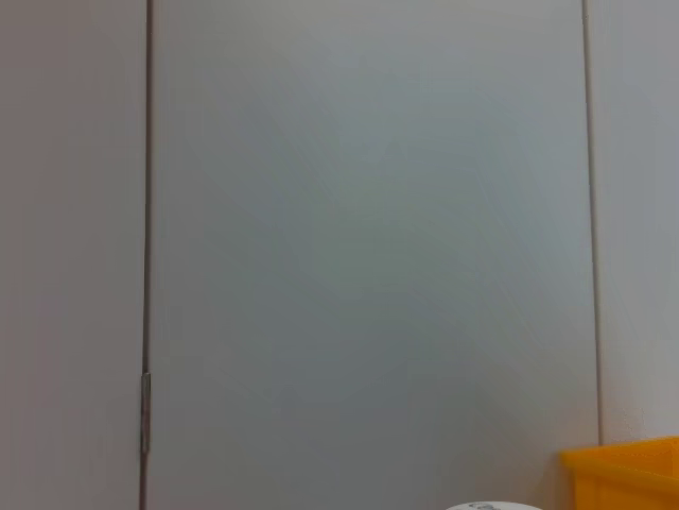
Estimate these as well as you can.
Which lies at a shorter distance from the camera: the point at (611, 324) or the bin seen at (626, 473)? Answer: the bin seen at (626, 473)
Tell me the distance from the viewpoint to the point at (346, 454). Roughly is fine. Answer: 45 centimetres
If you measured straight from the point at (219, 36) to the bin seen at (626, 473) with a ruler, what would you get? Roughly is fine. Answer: 42 centimetres
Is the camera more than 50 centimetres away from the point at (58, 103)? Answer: no
